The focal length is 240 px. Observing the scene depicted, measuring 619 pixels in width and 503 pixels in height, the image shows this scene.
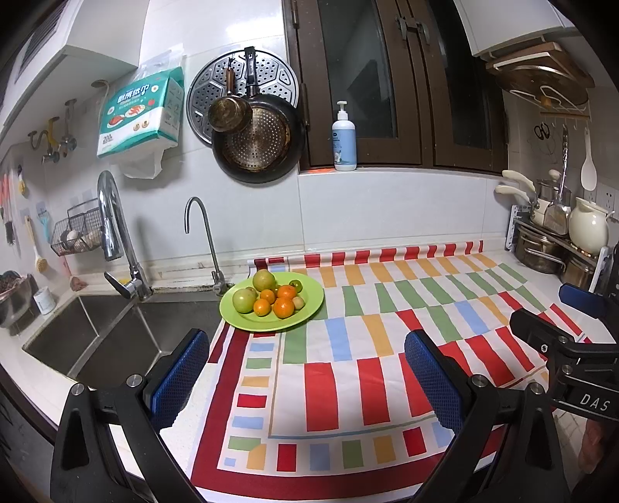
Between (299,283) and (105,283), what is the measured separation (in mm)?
756

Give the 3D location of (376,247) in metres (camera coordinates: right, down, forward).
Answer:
(0.190, -0.042, 0.628)

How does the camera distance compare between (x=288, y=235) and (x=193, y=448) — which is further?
(x=288, y=235)

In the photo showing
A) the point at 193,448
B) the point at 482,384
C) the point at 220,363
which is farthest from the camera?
the point at 220,363

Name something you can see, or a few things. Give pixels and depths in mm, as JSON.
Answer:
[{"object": "double sink", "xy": [115, 332], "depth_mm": 449}, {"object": "green plate", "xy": [309, 309], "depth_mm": 445}, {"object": "soap bottle", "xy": [344, 139], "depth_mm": 529}]

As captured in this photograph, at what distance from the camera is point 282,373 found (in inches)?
12.84

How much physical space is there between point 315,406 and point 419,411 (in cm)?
13.8

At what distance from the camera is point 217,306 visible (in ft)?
1.771

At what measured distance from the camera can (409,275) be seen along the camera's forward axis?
1.828ft

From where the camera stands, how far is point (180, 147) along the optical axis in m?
0.514

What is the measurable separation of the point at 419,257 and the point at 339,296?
0.969 ft

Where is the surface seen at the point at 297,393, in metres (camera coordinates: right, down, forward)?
(-0.012, 0.178, 0.290)

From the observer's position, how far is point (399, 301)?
18.21 inches

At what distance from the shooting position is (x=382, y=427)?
0.227m

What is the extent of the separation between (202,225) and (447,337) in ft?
2.095

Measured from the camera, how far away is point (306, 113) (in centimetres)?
54.6

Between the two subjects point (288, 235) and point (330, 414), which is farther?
point (288, 235)

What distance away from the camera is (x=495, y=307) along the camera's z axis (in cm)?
38.7
